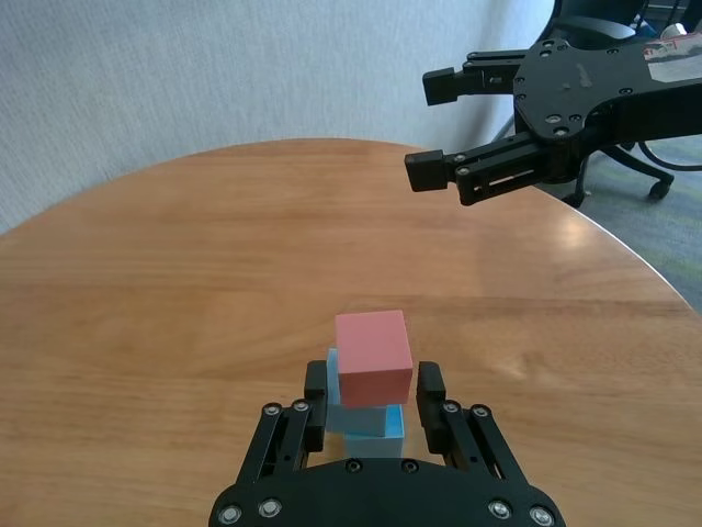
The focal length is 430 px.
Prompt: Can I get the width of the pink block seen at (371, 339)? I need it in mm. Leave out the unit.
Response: 29

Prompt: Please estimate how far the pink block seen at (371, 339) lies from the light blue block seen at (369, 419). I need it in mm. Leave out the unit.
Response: 46

